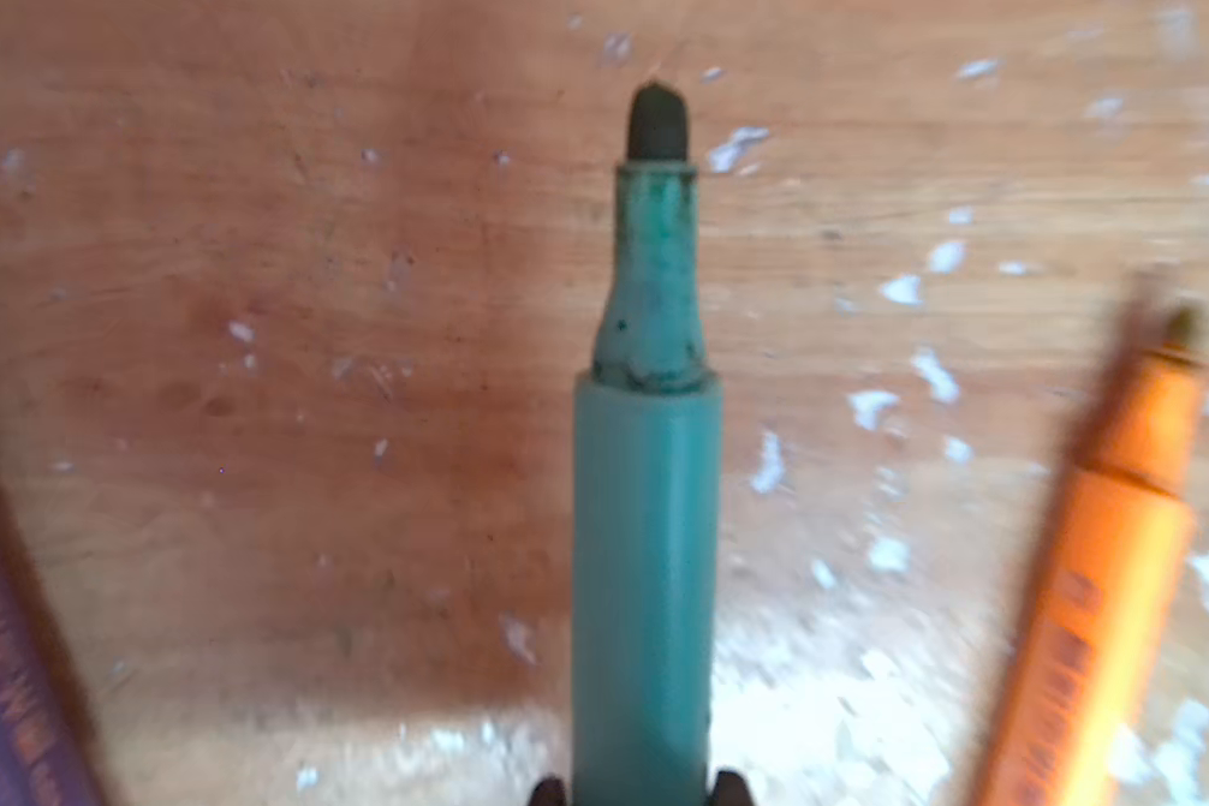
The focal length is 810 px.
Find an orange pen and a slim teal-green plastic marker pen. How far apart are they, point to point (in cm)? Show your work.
Orange pen: pixel (1112, 574), depth: about 12.0 cm
Slim teal-green plastic marker pen: pixel (655, 734), depth: about 7.0 cm
Difference across the image: about 7.0 cm
Depth difference = 12.0 - 7.0 = 5.0 cm
Total distance = sqrt(difference across the image^2 + depth difference^2) = sqrt(7.0^2 + 5.0^2) = 8.6 cm
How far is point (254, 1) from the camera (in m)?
0.11
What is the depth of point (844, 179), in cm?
12.0
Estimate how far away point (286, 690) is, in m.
0.12
